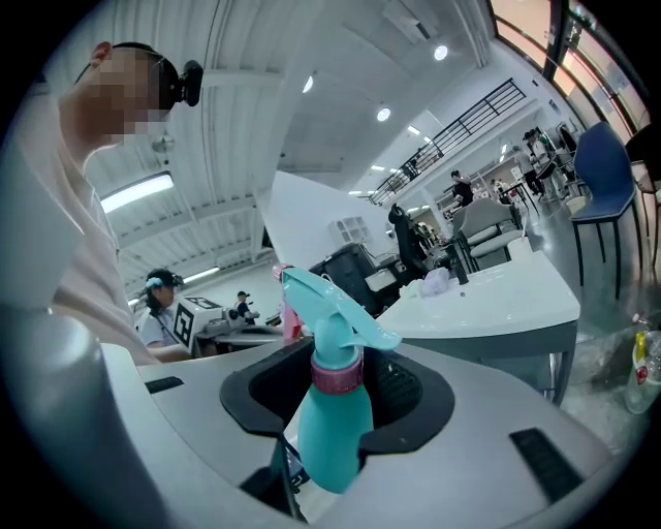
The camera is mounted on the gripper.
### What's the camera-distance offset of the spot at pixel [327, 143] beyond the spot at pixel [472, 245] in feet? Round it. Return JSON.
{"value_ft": 13}

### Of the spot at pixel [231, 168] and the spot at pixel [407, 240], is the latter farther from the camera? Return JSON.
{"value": false}

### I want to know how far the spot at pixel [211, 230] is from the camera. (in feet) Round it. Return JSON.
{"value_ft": 8}

